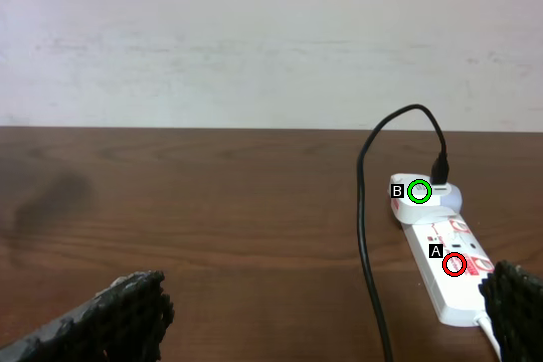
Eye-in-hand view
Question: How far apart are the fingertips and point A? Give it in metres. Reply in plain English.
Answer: Straight-line range from the fingertips to point A: 0.241 metres.

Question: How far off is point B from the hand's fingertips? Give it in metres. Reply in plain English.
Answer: Point B sits 0.266 metres from the gripper's fingertips.

